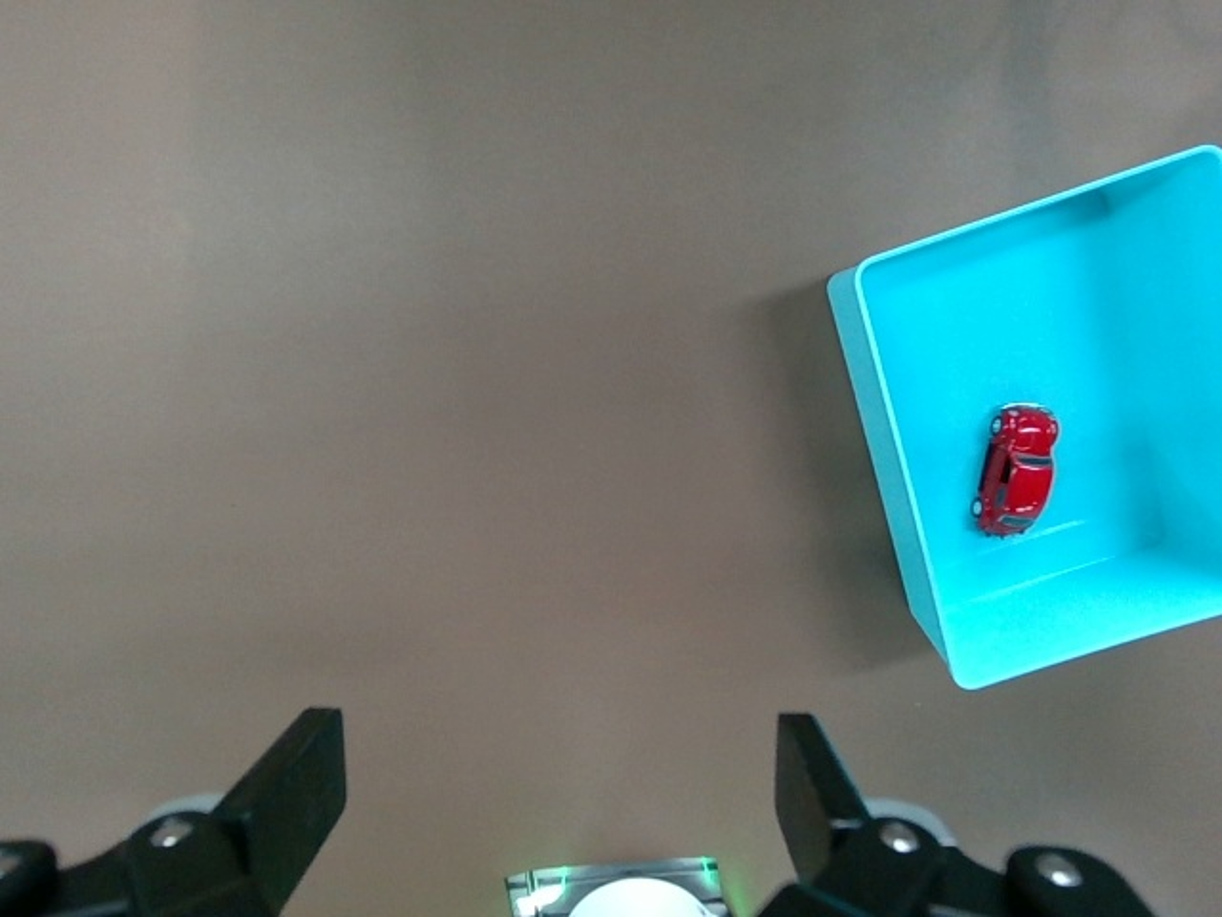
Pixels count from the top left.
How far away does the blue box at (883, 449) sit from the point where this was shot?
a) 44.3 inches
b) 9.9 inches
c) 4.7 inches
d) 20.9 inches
d
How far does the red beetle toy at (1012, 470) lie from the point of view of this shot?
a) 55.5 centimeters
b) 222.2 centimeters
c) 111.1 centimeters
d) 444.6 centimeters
a
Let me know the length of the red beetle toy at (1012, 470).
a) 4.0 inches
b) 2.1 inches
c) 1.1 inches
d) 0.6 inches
a
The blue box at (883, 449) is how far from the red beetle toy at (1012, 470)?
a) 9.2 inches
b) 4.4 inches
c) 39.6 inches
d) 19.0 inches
b
